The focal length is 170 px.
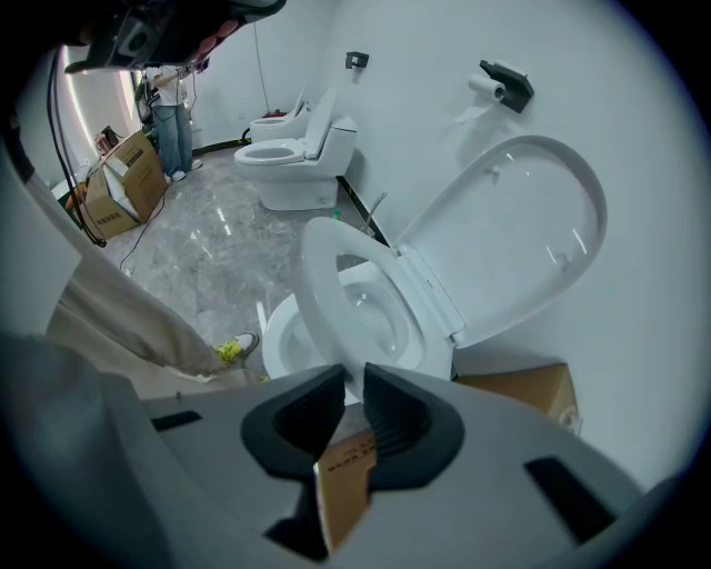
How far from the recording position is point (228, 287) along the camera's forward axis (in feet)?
2.687

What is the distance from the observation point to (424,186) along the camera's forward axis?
710 mm

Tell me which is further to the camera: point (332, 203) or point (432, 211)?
point (332, 203)

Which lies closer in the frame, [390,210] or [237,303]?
[237,303]

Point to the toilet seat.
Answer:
[321,282]

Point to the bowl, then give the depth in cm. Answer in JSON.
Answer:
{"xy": [278, 335], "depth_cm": 38.5}

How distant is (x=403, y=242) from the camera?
0.543 meters

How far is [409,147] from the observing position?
70.4cm

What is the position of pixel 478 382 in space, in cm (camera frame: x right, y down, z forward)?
(54.9, 45.5, 57.4)

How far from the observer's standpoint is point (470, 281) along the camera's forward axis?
40.9cm

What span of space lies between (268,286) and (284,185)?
27.48 inches

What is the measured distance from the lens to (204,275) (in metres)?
0.811

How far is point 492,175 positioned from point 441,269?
0.962ft

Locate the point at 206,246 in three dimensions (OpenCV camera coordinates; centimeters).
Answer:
(-99.3, -22.9, 89.4)

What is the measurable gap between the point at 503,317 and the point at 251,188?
5.951ft

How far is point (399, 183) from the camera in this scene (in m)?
0.859

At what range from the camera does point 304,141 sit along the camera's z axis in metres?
0.951

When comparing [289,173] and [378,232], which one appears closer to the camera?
[289,173]

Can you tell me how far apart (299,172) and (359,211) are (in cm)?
57.6
